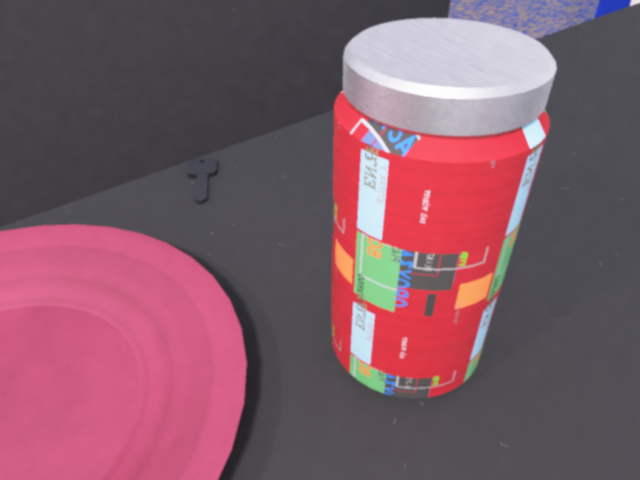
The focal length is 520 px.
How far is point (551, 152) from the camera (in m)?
0.389
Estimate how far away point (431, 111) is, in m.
0.142
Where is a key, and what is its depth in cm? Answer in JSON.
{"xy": [202, 176], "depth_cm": 36.0}
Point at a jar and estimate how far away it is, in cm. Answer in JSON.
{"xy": [429, 194], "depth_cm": 15.5}
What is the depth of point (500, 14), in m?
2.840
